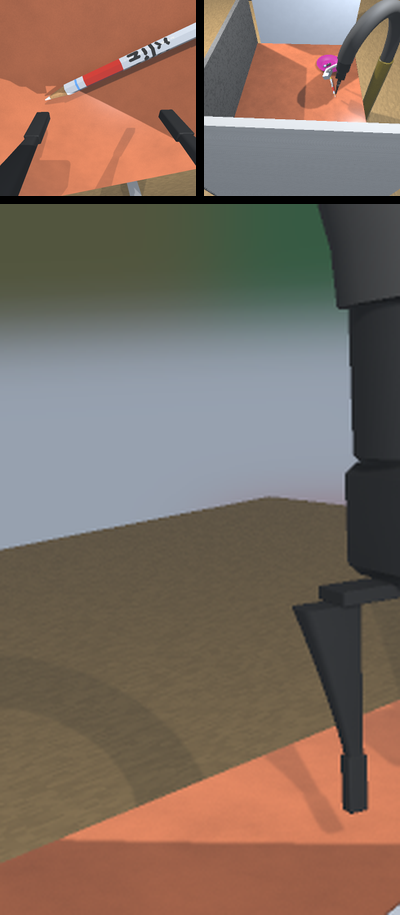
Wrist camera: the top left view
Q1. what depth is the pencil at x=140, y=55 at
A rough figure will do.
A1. Approx. 10 cm.

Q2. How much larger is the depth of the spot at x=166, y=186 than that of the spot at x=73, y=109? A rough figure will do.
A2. Approx. 154 cm.

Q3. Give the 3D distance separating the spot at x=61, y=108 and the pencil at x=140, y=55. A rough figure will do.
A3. Approx. 8 cm.

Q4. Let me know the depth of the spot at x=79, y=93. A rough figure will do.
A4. Approx. 12 cm.

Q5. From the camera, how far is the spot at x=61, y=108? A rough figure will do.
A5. Approx. 13 cm.

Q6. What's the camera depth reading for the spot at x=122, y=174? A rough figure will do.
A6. Approx. 18 cm.

